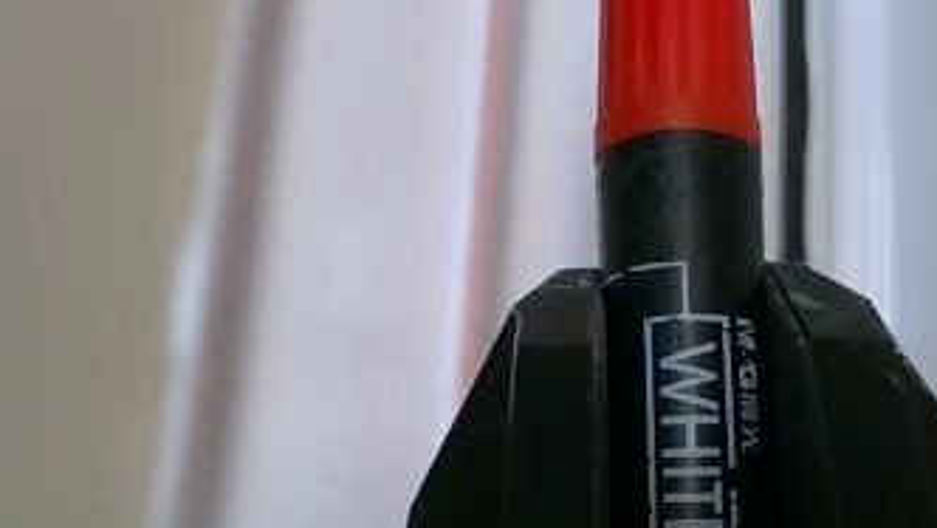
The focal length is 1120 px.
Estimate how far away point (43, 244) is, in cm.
15.5
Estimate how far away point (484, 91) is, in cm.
17.3
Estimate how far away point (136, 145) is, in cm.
16.1
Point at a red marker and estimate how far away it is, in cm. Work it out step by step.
Pixel: (673, 103)
Edge pixels: (608, 332), (754, 329)
Span in the image = sqrt((754 - 608)^2 + (332 - 329)^2) = 146 px
Physical span: about 1.4 cm
Distance = focal length * physical span / span in the image = 1120 * 1.4 / 146 = 10.7 cm
